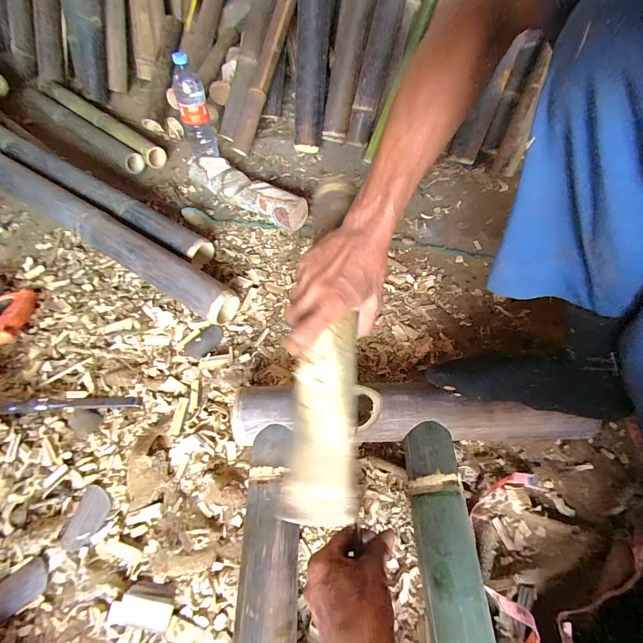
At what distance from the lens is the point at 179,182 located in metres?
0.840

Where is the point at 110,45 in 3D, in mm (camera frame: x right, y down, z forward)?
(-642, -844, 1009)

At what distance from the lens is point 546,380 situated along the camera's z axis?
40.5 centimetres

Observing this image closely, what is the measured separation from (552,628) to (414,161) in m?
0.514

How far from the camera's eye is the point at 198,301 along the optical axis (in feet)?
1.873

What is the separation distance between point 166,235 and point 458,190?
0.657 metres

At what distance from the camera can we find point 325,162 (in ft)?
2.843

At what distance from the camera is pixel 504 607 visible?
35.8 centimetres

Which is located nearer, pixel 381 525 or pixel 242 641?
pixel 242 641

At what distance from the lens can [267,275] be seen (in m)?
0.672

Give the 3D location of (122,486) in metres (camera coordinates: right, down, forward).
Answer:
(-0.275, 0.227, 0.478)

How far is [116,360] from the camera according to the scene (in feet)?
1.909

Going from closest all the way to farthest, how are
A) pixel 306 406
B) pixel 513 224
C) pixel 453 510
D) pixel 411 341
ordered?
pixel 513 224, pixel 306 406, pixel 453 510, pixel 411 341

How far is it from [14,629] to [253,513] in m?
0.301

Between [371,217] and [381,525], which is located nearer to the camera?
[371,217]

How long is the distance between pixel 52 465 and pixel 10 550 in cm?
9.9

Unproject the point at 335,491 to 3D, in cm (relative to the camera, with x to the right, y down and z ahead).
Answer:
(1.3, 15.2, 30.8)

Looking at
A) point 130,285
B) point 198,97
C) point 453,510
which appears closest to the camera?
point 453,510

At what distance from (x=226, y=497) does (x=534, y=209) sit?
477 mm

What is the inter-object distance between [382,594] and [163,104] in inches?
45.83

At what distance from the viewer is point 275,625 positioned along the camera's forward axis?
1.148 ft

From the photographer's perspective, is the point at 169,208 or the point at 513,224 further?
the point at 169,208

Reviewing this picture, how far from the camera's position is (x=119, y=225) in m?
0.636
